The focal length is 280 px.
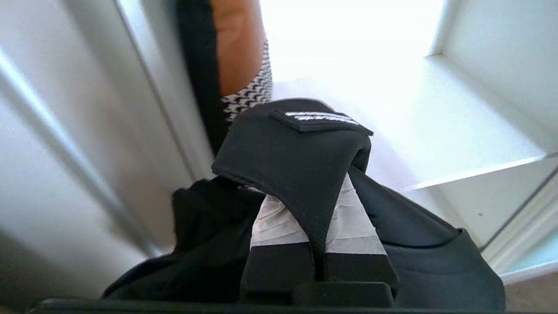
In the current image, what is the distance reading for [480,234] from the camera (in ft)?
3.115

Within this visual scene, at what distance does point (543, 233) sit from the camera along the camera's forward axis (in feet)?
2.435

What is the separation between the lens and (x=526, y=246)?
79.7 centimetres

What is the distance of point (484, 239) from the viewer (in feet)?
3.074

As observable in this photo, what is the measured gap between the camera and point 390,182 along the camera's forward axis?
0.559 meters

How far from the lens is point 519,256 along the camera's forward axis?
81.7cm

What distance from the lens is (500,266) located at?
88.3 cm
